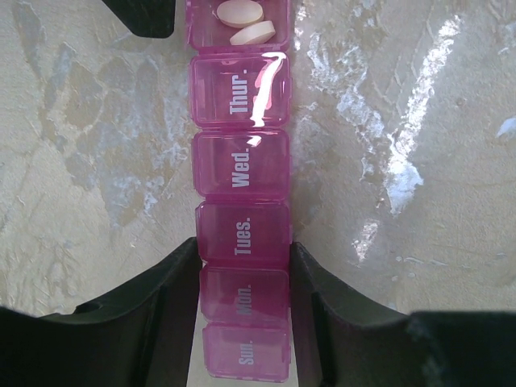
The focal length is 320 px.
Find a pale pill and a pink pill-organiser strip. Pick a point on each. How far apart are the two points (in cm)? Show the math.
Pale pill: pixel (239, 14), depth ≈ 12.1 cm
Pink pill-organiser strip: pixel (240, 84), depth ≈ 11.8 cm
Offset across the image ≈ 2.8 cm
Depth offset = 12.1 − 11.8 = 0.3 cm
Straight-line distance = √(offset across the image² + depth offset²) = √(2.8² + 0.3²) = 2.8 cm
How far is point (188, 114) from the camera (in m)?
0.146
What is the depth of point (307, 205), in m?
0.146
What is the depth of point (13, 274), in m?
0.178
